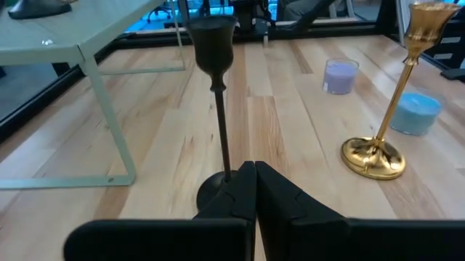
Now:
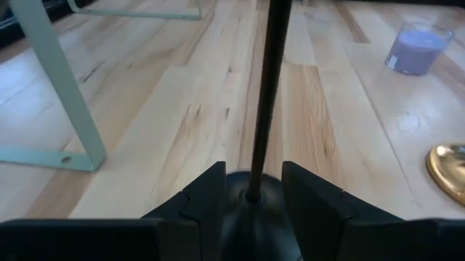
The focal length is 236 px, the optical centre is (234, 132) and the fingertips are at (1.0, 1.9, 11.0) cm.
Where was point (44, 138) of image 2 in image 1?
[92, 169]
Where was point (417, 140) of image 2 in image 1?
[337, 138]
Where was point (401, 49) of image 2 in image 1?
[329, 78]
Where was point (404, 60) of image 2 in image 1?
[332, 85]
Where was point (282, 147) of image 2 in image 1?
[249, 155]
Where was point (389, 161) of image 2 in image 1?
[317, 154]
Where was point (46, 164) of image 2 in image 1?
[99, 184]
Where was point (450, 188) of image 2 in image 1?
[353, 166]
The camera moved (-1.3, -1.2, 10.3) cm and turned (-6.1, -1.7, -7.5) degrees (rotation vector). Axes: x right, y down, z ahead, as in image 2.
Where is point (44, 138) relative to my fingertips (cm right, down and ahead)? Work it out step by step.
Same point in image 1: (92, 169)
Lens distortion: small
With the camera's turn undone = (92, 169) rotated by (6.1, 1.7, 7.5) degrees = (100, 125)
Parallax in x = 100 - 44 = 56 px
Pixels from centre = 100 - 234 = -134 px
Depth = (focal length * move right - pixels from centre * move ahead) / parallax = (236 * (-1.3) - (-134) * 10.3) / 56 = (-306.8 - (-1380.2)) / 56 = 1073.4 / 56 = 19.2 cm
Right of the camera = (x - centre x) * depth / focal length = (44 - 234) * 19.2 / 236 = -15.5 cm
Down from the camera = (y - centre y) * depth / focal length = (138 - 132) * 19.2 / 236 = 0.5 cm
Offset = (right, down, depth) - fingertips = (-15.5, 0.5, 19.2) - (1.0, 1.9, 11.0) = (-16.5, -1.4, 8.2) cm
If I closed now, would that point be between the fingertips? no
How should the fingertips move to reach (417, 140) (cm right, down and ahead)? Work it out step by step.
Same point in image 1: (337, 138)
Lens distortion: small
With the camera's turn undone = (337, 138) rotated by (6.1, 1.7, 7.5) degrees = (345, 127)
Parallax in x = 345 - 417 = -72 px
Pixels from centre = 345 - 234 = 111 px
Depth = (focal length * move right - pixels from centre * move ahead) / parallax = (236 * (-1.3) - 111 * 10.3) / (-72) = (-306.8 - 1143.3) / (-72) = -1450.1 / (-72) = 20.1 cm
Right of the camera ≈ 15.8 cm
Down from the camera ≈ 0.6 cm
Offset = (right, down, depth) - fingertips = (15.8, 0.6, 20.1) - (1.0, 1.9, 11.0) = (14.8, -1.3, 9.1) cm
If I closed now, would that point be between the fingertips? no
